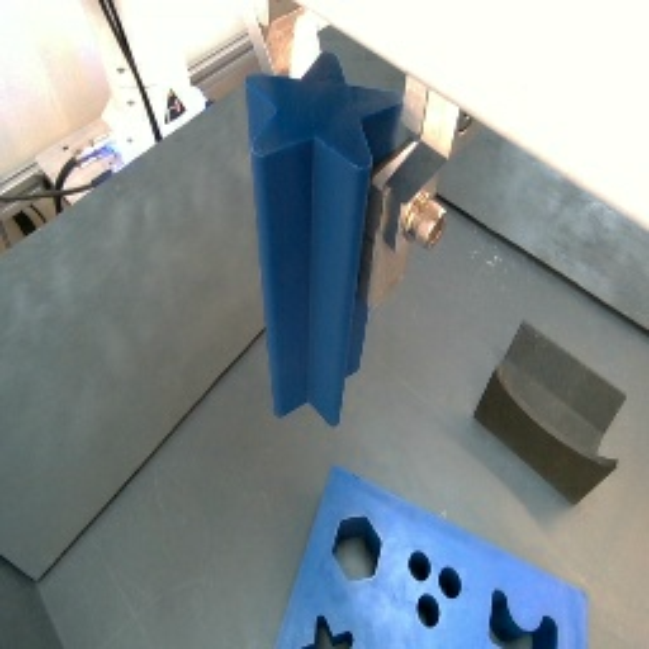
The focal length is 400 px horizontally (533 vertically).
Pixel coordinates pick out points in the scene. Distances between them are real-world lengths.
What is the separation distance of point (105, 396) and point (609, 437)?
554 mm

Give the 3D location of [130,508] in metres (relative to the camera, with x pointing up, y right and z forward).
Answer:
(-0.144, -0.197, 0.418)

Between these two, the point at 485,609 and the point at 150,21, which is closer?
the point at 485,609

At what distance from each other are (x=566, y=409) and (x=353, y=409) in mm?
245

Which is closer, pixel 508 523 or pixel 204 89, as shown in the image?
pixel 508 523

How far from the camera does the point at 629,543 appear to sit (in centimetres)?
39.2

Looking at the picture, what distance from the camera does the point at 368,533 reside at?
1.231ft

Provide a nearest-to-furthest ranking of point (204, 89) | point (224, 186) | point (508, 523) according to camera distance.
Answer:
point (508, 523), point (224, 186), point (204, 89)

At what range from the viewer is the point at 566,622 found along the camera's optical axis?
0.318 m

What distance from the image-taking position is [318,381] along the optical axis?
6.49 inches

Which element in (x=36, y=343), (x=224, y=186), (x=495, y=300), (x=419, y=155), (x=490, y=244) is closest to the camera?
(x=419, y=155)

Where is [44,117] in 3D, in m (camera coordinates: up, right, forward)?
(0.294, -0.509, 0.734)

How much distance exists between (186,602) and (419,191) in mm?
378

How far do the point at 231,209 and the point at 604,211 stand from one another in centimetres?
48.8

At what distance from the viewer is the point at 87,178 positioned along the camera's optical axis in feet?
2.010

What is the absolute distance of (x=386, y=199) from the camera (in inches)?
4.49

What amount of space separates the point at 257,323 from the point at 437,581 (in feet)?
0.990

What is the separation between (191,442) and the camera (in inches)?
17.77

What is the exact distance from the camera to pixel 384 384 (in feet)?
1.583

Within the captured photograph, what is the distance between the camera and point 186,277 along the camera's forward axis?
1.503ft

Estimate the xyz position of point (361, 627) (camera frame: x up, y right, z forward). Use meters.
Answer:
(-0.182, 0.036, 0.319)

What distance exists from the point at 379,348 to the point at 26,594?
1.350 feet

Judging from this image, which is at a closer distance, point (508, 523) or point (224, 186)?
point (508, 523)
